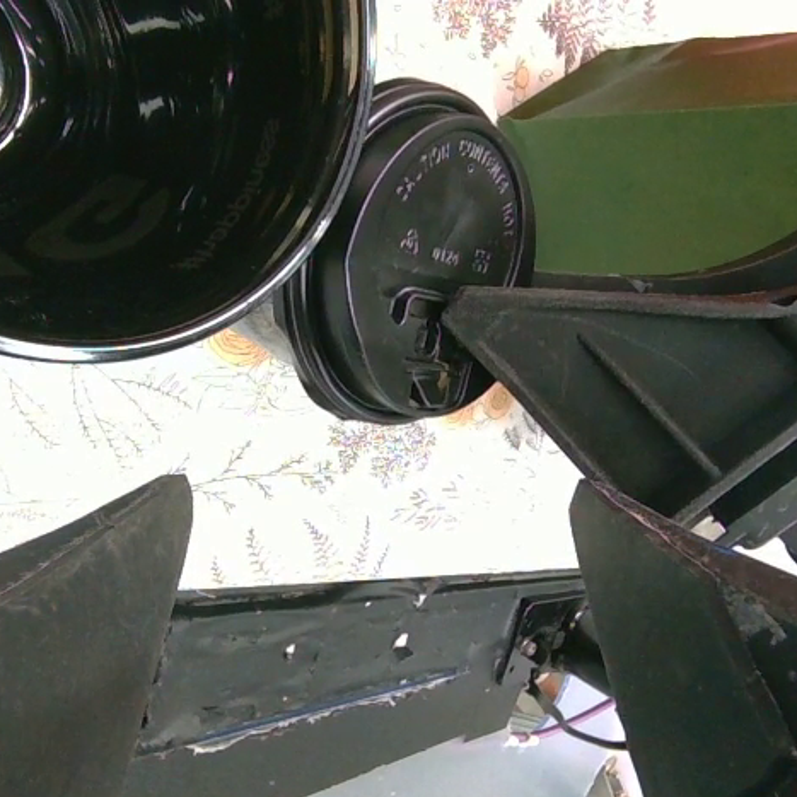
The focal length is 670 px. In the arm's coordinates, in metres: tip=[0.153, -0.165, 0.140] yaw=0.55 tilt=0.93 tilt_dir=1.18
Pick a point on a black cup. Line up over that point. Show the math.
Black cup: pixel (91, 180)
Spot straight below the gripper: (118, 376)
Gap right in the picture: about -0.025 m
Gap up in the picture: about 0.066 m
Picture right, in the arm's axes = (cos(yaw), sin(yaw)) = (cos(0.55), sin(0.55)) = (0.853, 0.523)
Picture up, in the arm's axes = (-sin(yaw), cos(yaw)) = (-0.523, 0.853)
Move = gap right * picture right + gap up * picture up = -0.025 * (0.853, 0.523) + 0.066 * (-0.523, 0.853) = (-0.056, 0.043) m
New position = tip + move = (0.153, -0.165) + (-0.056, 0.043) = (0.097, -0.122) m
Length of the move = sqrt((-0.056)^2 + 0.043^2) = 0.071 m
Already lined up (within 0.02 m)? 0.071 >= 0.02, so no
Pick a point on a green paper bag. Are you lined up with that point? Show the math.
Green paper bag: pixel (676, 157)
Spot straight below the gripper: (118, 376)
Gap right in the picture: about 0.193 m
Gap up in the picture: about 0.069 m
Picture right, in the arm's axes = (cos(yaw), sin(yaw)) = (cos(0.55), sin(0.55)) = (0.853, 0.523)
Picture up, in the arm's axes = (-sin(yaw), cos(yaw)) = (-0.523, 0.853)
Move = gap right * picture right + gap up * picture up = 0.193 * (0.853, 0.523) + 0.069 * (-0.523, 0.853) = (0.129, 0.160) m
New position = tip + move = (0.153, -0.165) + (0.129, 0.160) = (0.282, -0.005) m
Length of the move = sqrt(0.129^2 + 0.160^2) = 0.206 m
Lined up (within 0.02 m)? 0.206 >= 0.02, so no
